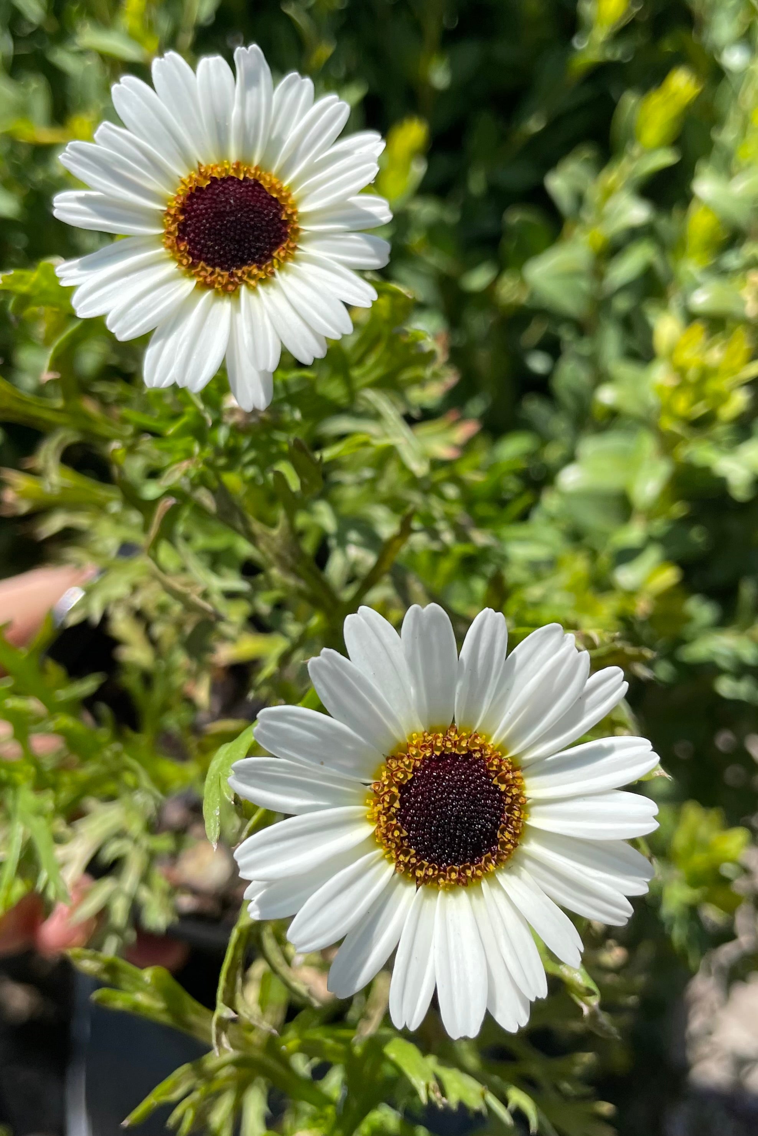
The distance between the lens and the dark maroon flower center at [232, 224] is 17 cm.
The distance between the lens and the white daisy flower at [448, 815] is 16 cm.
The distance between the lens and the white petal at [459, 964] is 15 cm.
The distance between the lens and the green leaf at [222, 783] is 15 cm.
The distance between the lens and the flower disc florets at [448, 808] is 16 cm.
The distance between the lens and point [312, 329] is 16 cm.
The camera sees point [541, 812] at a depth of 16 cm.
